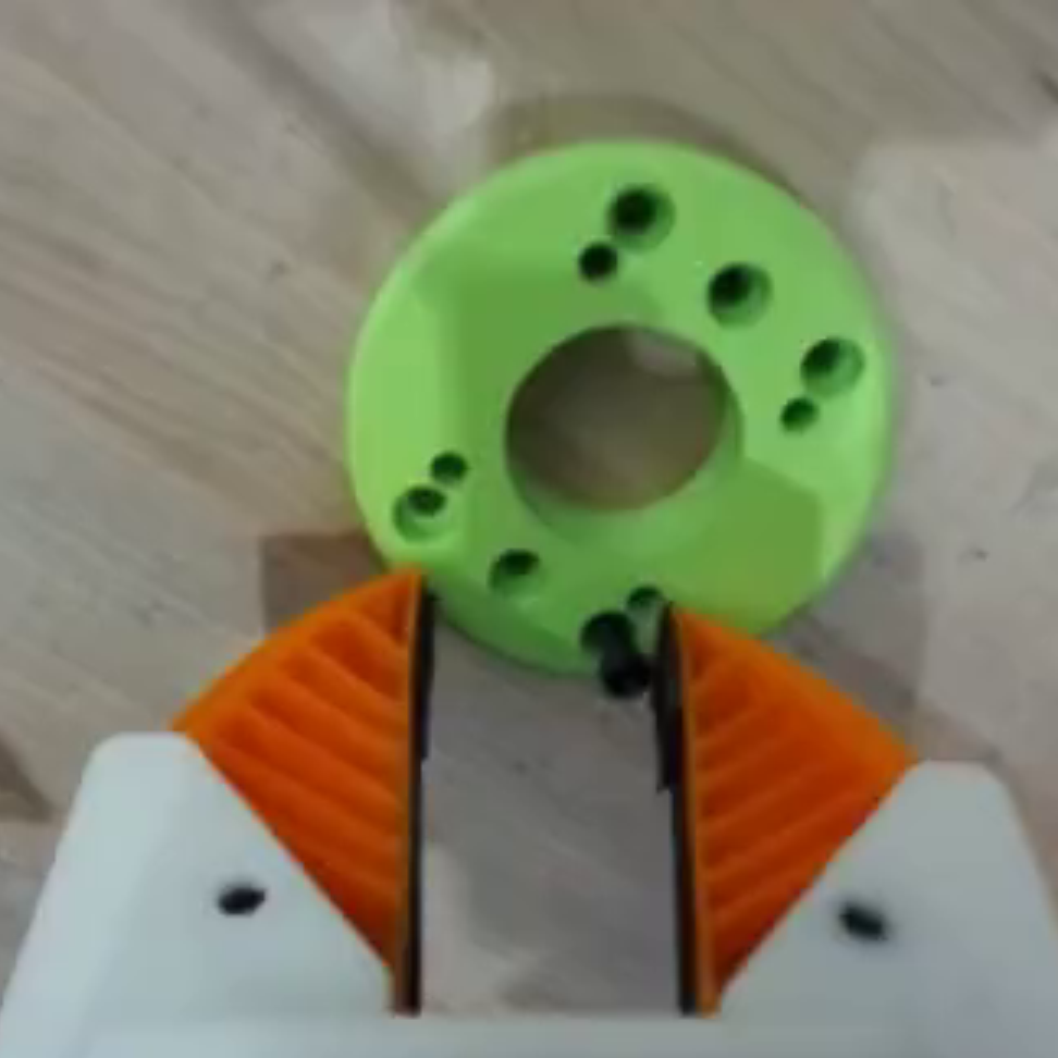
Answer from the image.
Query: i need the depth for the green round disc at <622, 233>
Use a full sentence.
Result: From the lens, the green round disc at <622, 233> is about 19.2 cm away.
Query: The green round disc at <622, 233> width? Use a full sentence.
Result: In reality, the green round disc at <622, 233> is 8.7 cm wide.
